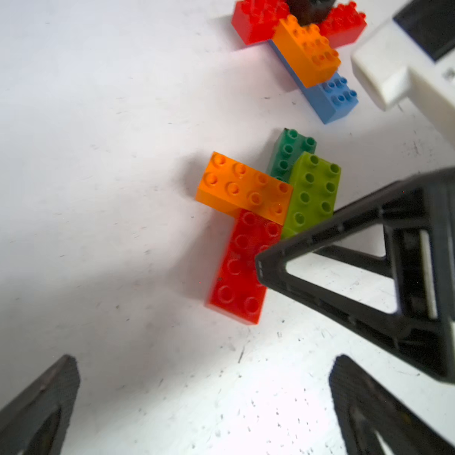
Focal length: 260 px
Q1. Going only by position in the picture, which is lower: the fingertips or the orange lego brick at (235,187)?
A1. The fingertips.

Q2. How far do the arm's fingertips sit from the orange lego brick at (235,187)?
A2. 4.5 in.

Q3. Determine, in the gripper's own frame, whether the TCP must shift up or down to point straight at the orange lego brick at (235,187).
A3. Up.

